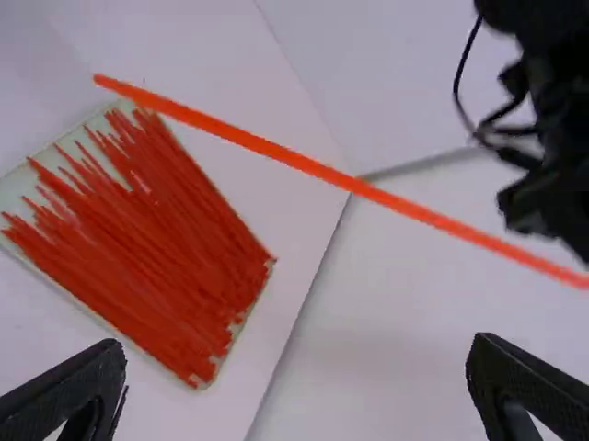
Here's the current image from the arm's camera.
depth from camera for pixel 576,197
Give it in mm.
Around 178 millimetres.
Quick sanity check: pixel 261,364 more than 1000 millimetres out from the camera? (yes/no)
no
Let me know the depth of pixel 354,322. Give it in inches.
Approximately 26.5 inches.
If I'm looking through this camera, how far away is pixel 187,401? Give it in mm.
It's 505 millimetres away.
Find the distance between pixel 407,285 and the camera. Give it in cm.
67.4 centimetres, roughly.
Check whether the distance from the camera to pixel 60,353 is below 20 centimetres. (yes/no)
no
